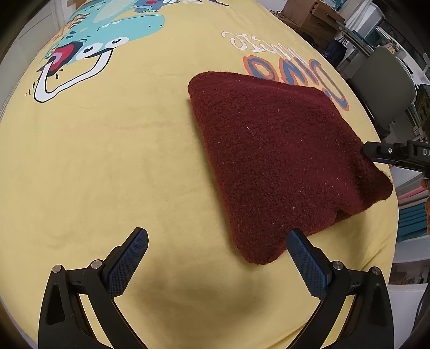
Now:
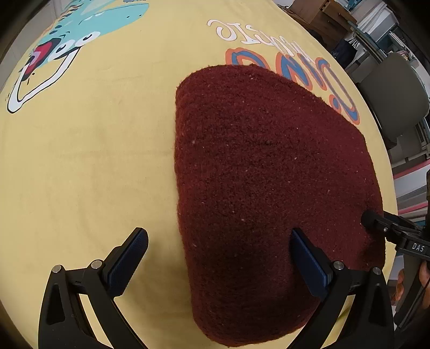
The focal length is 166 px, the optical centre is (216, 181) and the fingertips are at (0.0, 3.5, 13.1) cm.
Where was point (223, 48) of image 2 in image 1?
[240, 55]
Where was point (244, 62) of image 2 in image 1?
[257, 66]
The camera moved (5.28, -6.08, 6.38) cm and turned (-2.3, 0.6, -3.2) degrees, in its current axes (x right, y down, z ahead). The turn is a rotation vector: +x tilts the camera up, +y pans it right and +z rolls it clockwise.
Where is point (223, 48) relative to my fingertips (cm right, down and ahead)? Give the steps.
Match in image 1: (240, 55)
Lens distortion: too large to triangulate
Depth by eye ≈ 21.1 cm
Right of the camera ≈ 1.2 cm
Down from the camera ≈ -22.2 cm
Offset = (right, down, depth) - fingertips = (1.2, -22.2, 21.1) - (0.0, 3.5, 13.1) = (1.2, -25.7, 8.0) cm
Would closing now pinch that exact spot? no
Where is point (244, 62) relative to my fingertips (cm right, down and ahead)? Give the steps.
Match in image 1: (257, 66)
Lens distortion: too large to triangulate
Depth by eye ≈ 21.0 cm
Right of the camera ≈ 4.5 cm
Down from the camera ≈ -18.8 cm
Offset = (right, down, depth) - fingertips = (4.5, -18.8, 21.0) - (0.0, 3.5, 13.1) = (4.5, -22.3, 7.9) cm
Would closing now pinch that exact spot? no
